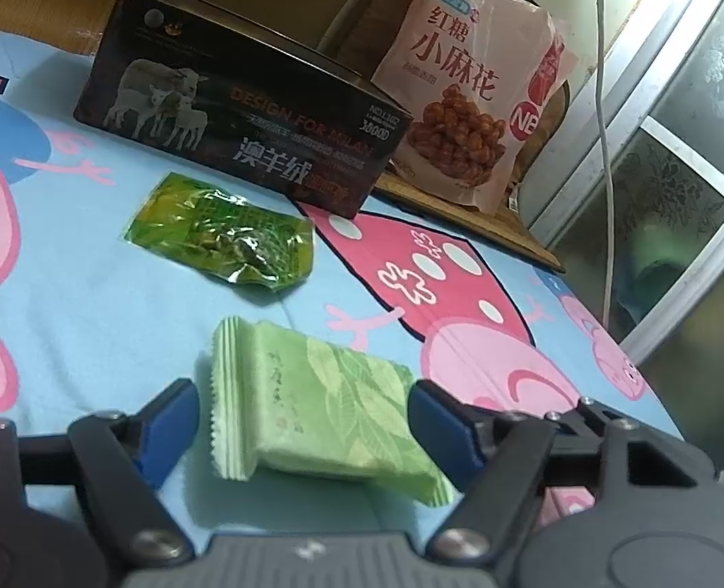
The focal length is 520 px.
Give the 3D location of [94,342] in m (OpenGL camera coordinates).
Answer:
(-0.088, -0.017, -0.154)

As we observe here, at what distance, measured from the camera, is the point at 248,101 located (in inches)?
11.14

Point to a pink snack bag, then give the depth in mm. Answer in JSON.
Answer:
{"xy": [477, 67], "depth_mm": 466}

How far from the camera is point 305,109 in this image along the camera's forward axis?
0.30 meters

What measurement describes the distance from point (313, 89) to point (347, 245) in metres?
0.10

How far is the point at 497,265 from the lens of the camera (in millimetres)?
471

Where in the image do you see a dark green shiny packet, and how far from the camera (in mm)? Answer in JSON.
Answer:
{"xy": [225, 236], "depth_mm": 232}

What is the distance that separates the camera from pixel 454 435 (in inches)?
4.63

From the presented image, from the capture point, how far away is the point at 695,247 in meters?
0.58

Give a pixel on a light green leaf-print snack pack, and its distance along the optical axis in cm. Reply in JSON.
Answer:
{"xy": [325, 408], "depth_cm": 16.5}

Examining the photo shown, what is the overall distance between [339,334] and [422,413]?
0.11 metres

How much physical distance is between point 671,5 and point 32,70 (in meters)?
0.81

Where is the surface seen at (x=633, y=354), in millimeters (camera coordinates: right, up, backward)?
(343, -78, -581)

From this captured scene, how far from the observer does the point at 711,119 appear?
57.0 centimetres

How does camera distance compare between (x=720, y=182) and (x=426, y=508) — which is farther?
(x=720, y=182)

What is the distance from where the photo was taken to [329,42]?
48.2 cm

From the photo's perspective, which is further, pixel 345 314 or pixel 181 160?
pixel 181 160

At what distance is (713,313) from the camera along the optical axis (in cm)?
53.0

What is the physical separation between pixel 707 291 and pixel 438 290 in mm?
409

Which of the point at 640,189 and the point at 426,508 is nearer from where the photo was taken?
the point at 426,508
